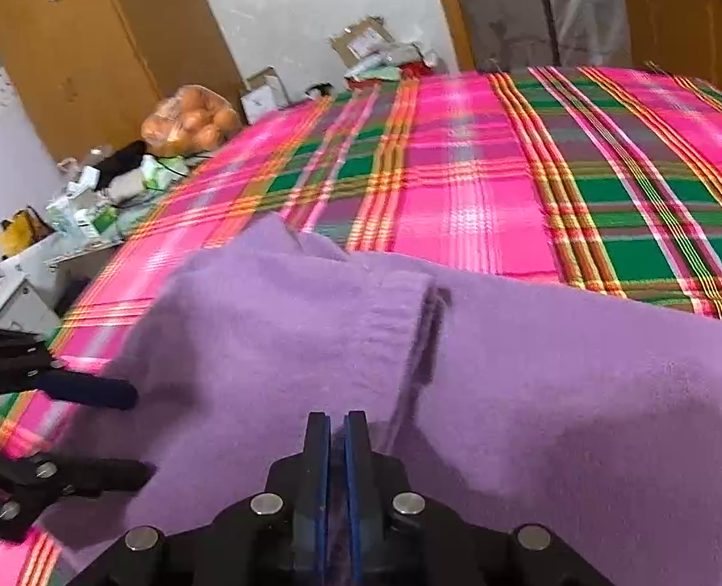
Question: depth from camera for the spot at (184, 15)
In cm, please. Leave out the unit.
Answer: 122

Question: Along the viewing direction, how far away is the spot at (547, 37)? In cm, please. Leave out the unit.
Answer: 139

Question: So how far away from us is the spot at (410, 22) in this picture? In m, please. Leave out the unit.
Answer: 1.30

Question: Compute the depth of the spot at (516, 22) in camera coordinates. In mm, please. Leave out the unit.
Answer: 1384

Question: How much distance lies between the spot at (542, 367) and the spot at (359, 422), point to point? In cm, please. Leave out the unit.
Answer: 7

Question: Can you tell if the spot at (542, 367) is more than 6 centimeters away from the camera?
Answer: yes

